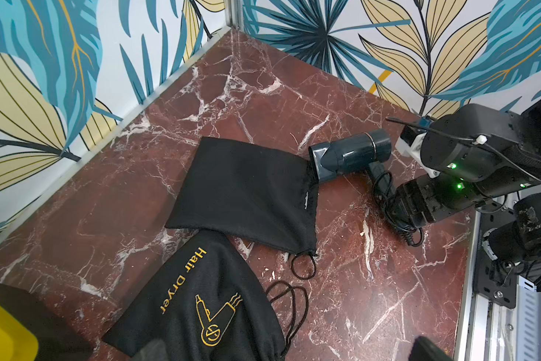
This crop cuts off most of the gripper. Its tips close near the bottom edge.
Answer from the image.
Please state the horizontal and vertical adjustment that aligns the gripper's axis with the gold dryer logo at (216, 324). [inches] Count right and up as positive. -3.7, -7.3
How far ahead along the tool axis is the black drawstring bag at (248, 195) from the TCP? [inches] 13.4
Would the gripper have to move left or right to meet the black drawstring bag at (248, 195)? left
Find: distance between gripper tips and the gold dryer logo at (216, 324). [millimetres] 265
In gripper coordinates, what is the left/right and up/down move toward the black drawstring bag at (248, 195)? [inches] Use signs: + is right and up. -2.8, -3.7
